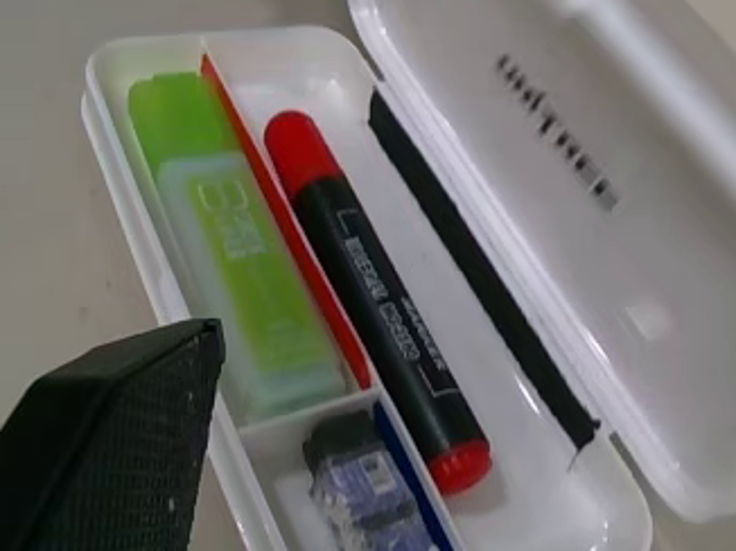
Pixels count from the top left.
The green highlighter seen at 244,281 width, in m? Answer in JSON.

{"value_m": 0.025}

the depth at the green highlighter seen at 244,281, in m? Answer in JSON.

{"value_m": 0.229}

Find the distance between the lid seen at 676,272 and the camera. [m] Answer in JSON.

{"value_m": 0.224}

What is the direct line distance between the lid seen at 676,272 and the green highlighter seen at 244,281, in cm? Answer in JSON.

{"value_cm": 11.0}

